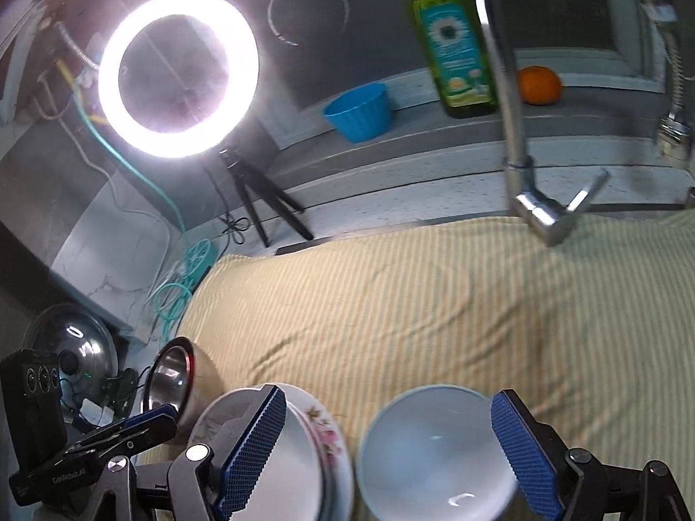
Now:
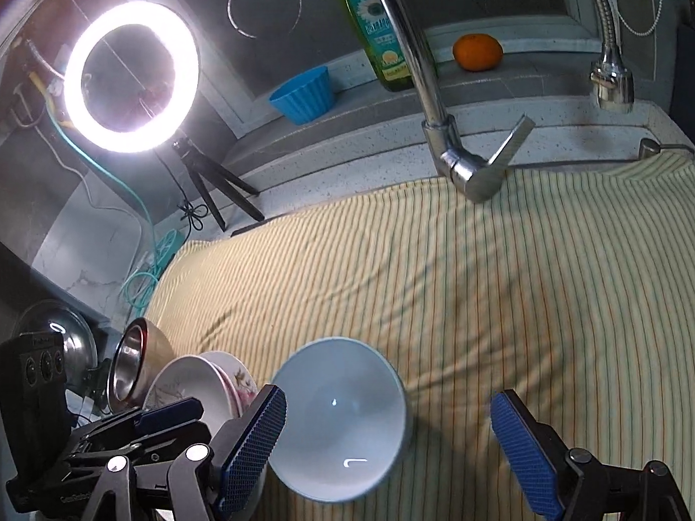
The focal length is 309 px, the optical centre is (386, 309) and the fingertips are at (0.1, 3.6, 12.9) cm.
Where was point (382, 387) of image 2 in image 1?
[475, 427]
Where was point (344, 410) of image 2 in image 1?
[441, 452]
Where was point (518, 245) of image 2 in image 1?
[589, 291]
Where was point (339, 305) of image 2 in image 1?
[420, 343]
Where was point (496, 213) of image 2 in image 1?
[569, 258]
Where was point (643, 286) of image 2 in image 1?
[692, 332]
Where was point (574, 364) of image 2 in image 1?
[637, 403]
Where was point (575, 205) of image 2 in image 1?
[637, 253]
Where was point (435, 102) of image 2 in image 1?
[519, 143]
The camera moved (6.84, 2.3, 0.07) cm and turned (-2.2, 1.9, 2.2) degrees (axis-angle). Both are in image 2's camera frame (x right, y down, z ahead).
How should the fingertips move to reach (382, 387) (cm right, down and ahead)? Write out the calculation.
In image 1: (475, 427)
Lens distortion: too large to triangulate
Depth by eye ~ 19.7 cm
Right of the camera = (x - centre x) * depth / focal length = (382 - 386) * 19.7 / 309 = -0.3 cm
Down from the camera = (y - centre y) * depth / focal length = (387 - 309) * 19.7 / 309 = 5.0 cm
From the fingertips = (right, down, depth) - fingertips = (-0.3, 5.0, 19.7) - (0.1, 3.6, 12.9) = (-0.4, 1.4, 6.8) cm
Between the fingers? no
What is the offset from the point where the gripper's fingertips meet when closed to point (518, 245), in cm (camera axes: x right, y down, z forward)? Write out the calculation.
In image 1: (589, 291)
Lens distortion: too large to triangulate
Depth by eye ~ 24.9 cm
Right of the camera ~ 11.6 cm
Down from the camera ~ -5.7 cm
From the fingertips = (right, down, depth) - fingertips = (11.6, -5.7, 24.9) - (0.1, 3.6, 12.9) = (11.5, -9.3, 12.0) cm
Between the fingers? no
